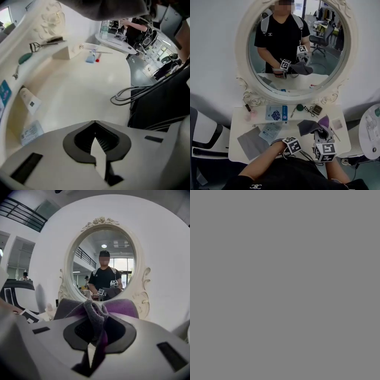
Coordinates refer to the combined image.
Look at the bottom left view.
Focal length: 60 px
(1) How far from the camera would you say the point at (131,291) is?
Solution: 24.7 centimeters
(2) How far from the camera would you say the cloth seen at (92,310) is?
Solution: 8.1 centimeters
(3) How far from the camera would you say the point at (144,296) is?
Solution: 22.5 centimeters
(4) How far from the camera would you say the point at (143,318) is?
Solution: 21.6 centimeters
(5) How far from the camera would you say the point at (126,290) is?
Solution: 25.5 centimeters
